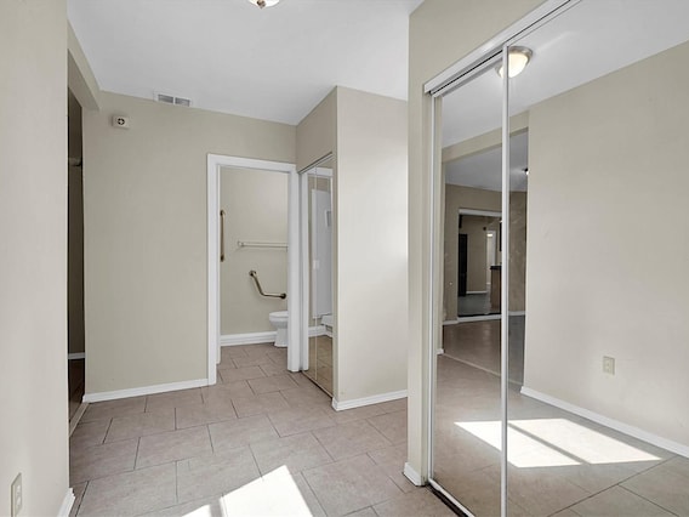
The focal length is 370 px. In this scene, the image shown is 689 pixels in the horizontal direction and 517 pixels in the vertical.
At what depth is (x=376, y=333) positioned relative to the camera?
124 inches

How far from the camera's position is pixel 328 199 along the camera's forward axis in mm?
3308

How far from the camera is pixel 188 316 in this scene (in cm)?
351

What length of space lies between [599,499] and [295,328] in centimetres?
305

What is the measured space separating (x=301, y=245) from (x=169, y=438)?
2.09 m

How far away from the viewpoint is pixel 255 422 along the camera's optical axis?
2741mm

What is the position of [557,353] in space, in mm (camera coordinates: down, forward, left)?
(359, 1370, -802)

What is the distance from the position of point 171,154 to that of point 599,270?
3486 mm

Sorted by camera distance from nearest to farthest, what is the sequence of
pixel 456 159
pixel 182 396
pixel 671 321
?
pixel 671 321, pixel 456 159, pixel 182 396

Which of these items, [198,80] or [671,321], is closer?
[671,321]

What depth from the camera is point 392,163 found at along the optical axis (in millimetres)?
3204

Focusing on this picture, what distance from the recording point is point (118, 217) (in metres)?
3.25

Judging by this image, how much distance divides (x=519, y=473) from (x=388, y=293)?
72.5 inches

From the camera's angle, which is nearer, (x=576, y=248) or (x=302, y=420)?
(x=576, y=248)

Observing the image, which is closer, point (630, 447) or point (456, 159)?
point (630, 447)

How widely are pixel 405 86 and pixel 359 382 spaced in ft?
8.21

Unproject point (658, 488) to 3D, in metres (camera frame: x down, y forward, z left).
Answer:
(0.66, 1.04, -0.90)

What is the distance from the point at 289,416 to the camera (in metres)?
2.85

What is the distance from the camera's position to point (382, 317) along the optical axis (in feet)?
10.4

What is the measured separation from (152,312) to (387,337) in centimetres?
217

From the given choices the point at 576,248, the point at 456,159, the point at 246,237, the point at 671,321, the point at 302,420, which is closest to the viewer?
the point at 671,321

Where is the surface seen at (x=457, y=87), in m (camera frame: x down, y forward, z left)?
(-0.86, 1.84, -0.57)

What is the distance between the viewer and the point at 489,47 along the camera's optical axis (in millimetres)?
1588
